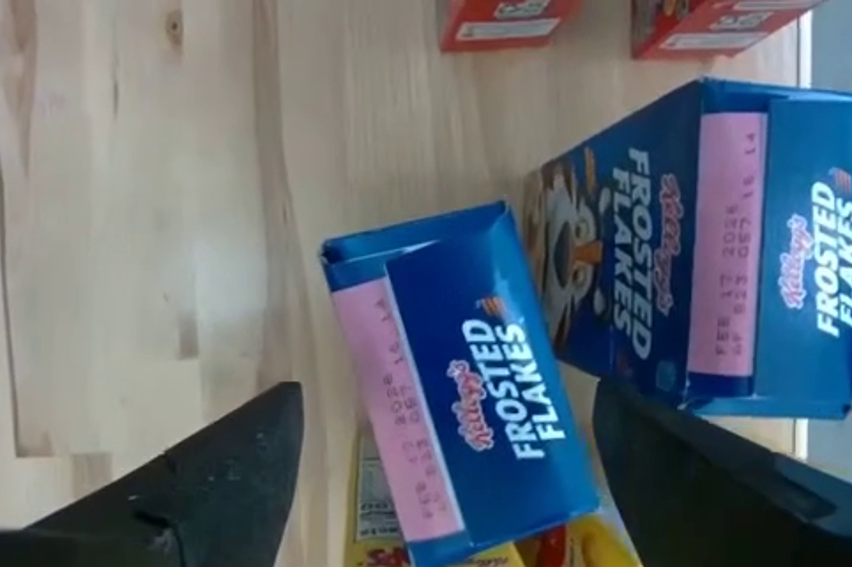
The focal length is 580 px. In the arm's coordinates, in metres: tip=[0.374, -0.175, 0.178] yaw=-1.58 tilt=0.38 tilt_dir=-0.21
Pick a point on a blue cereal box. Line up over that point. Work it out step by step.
Blue cereal box: at (485, 456)
Spot straight below the gripper: (460, 407)
Gap right in the picture ≈ 0.006 m
Gap up in the picture ≈ -0.010 m
Picture right, in the arm's axes = (cos(yaw), sin(yaw)) = (cos(-1.58), sin(-1.58)) = (-0.009, -1.000)
Picture up, in the arm's axes = (-sin(yaw), cos(yaw)) = (1.000, -0.009)
Move = gap right * picture right + gap up * picture up = 0.006 * (-0.009, -1.000) + (-0.010) * (1.000, -0.009) = (-0.010, -0.006) m
Target = tip + move = (0.374, -0.175) + (-0.010, -0.006) = (0.364, -0.181) m
Length of the move = sqrt((-0.010)^2 + (-0.006)^2) = 0.012 m
Already lined up (within 0.02 m)? 0.012 < 0.02, so yes
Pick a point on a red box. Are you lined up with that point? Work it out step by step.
Red box: at (684, 29)
Spot straight below the gripper: (460, 407)
Gap right in the picture ≈ 0.096 m
Gap up in the picture ≈ 0.123 m
Picture right, in the arm's axes = (cos(yaw), sin(yaw)) = (cos(-1.58), sin(-1.58)) = (-0.009, -1.000)
Picture up, in the arm's axes = (-sin(yaw), cos(yaw)) = (1.000, -0.009)
Move = gap right * picture right + gap up * picture up = 0.096 * (-0.009, -1.000) + 0.123 * (1.000, -0.009) = (0.122, -0.097) m
Target = tip + move = (0.374, -0.175) + (0.122, -0.097) = (0.496, -0.272) m
Length of the move = sqrt(0.122^2 + (-0.097)^2) = 0.156 m
Lined up (within 0.02 m)? 0.156 >= 0.02, so no
